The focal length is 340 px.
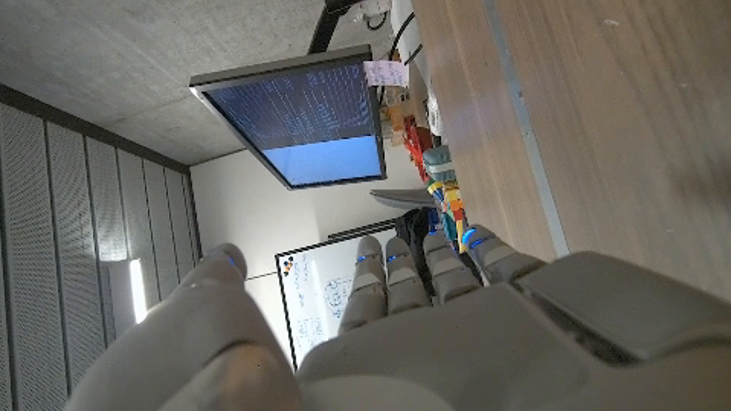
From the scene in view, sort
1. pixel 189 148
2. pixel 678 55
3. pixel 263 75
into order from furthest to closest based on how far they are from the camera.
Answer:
pixel 189 148
pixel 263 75
pixel 678 55

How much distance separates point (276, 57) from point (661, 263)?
64.88 inches

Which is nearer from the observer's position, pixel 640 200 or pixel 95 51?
pixel 640 200

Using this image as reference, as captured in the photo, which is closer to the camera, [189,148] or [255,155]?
[255,155]

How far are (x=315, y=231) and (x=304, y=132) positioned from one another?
1.439 m

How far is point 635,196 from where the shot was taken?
0.163 meters

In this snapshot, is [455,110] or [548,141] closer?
[548,141]

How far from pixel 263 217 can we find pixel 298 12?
1.258m

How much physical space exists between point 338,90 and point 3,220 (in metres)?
1.398

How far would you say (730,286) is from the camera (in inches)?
5.00

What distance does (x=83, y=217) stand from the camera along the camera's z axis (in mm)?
1461

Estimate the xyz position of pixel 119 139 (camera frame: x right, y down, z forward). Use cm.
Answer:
(-136.8, -33.4, 177.6)

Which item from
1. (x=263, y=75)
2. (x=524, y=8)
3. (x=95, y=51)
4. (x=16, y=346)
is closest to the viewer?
(x=524, y=8)

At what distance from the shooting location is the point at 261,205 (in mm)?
2264

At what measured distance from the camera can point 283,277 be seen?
1946mm

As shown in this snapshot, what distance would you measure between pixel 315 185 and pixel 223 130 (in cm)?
117.4

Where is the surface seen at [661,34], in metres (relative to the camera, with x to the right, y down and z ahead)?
(0.104, -0.055, 0.134)

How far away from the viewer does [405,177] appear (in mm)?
2229

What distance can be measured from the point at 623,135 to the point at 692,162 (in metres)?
0.034

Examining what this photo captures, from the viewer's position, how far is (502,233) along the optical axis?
1.190 feet

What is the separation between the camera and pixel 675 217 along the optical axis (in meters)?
0.144

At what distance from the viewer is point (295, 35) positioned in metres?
1.474

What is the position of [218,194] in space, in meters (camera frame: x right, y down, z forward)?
(-1.039, -0.067, 2.298)
